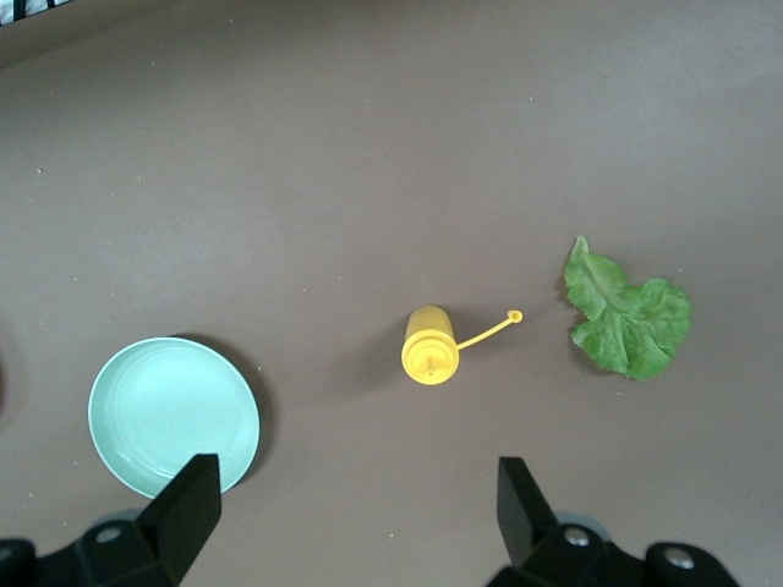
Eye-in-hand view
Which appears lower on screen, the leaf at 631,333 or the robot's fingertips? The robot's fingertips.
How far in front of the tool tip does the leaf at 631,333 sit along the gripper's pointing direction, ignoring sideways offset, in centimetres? 34.3 centimetres.
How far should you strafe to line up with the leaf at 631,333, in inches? 10.6 inches right.
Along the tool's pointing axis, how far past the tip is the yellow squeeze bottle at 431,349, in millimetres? 217 millimetres.
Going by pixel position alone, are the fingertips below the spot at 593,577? No.
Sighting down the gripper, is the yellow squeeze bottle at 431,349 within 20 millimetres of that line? No.
